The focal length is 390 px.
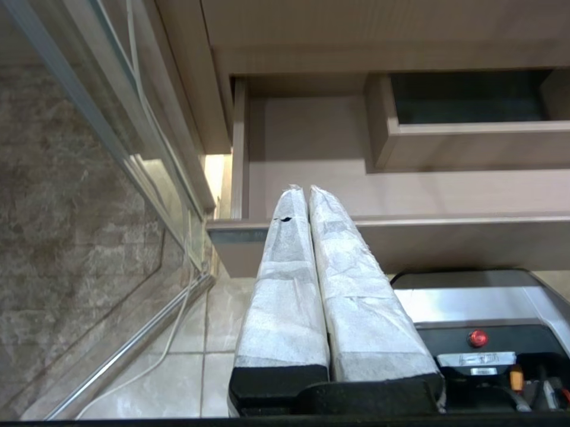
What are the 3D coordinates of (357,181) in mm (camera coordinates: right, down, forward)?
(130, -59, 708)

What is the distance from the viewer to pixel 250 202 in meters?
0.68

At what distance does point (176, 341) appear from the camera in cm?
79.1

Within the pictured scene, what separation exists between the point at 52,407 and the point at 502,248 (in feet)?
2.81

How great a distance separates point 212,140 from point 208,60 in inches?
7.85

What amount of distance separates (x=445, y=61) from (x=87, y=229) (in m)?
0.80

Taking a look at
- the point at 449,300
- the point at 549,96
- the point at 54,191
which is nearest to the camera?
the point at 449,300

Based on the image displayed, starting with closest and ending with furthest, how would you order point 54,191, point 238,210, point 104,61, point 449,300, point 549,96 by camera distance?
point 104,61 → point 238,210 → point 449,300 → point 549,96 → point 54,191

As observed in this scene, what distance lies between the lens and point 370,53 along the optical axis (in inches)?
22.44

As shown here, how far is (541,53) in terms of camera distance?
0.59 metres

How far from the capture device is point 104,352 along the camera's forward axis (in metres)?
0.75

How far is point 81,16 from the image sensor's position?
13.98 inches

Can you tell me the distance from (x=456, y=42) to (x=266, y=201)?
0.38m

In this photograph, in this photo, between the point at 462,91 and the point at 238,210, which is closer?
the point at 238,210

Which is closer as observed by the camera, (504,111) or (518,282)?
(518,282)

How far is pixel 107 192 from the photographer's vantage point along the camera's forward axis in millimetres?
905

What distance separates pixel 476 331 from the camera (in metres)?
0.61

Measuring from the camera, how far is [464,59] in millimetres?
593

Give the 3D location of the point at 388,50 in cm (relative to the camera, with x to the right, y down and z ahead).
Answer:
(15.0, -24.0, 56.7)

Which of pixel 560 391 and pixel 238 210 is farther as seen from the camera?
pixel 560 391

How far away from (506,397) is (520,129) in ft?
1.52

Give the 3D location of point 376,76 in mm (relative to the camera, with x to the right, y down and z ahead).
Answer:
(159, -242, 682)

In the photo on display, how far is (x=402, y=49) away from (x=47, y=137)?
0.88 meters
